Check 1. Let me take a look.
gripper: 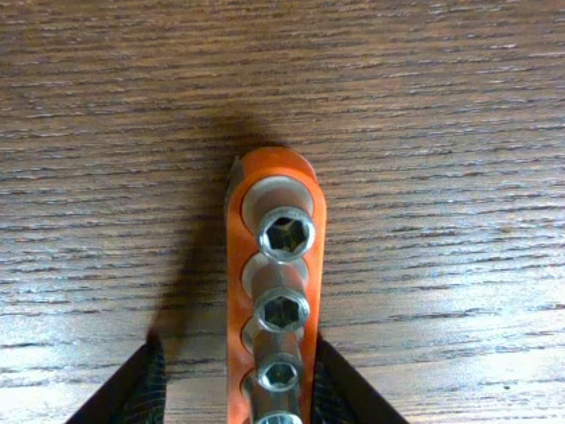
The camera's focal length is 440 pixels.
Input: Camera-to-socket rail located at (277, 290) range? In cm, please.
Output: about 6.6 cm
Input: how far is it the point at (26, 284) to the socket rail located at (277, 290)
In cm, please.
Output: about 5.5 cm
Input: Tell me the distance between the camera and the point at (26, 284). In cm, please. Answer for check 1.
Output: about 8.4 cm
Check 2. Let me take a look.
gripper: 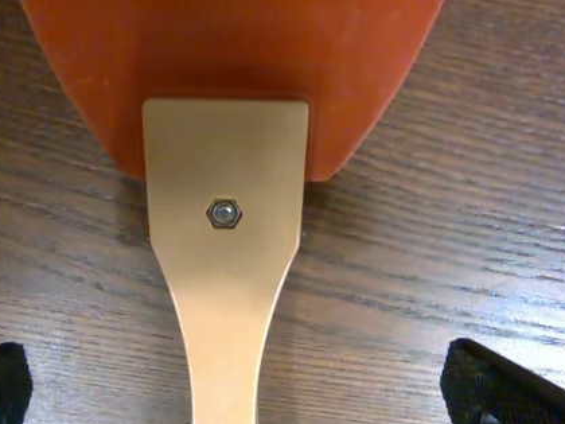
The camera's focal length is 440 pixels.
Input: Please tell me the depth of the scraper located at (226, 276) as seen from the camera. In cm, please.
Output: about 10.0 cm
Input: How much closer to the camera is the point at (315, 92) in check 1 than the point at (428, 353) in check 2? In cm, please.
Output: 5.5 cm
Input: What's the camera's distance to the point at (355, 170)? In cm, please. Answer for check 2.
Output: about 11.1 cm
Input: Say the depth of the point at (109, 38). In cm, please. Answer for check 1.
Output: about 6.8 cm
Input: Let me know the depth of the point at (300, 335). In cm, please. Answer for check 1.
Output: about 7.7 cm
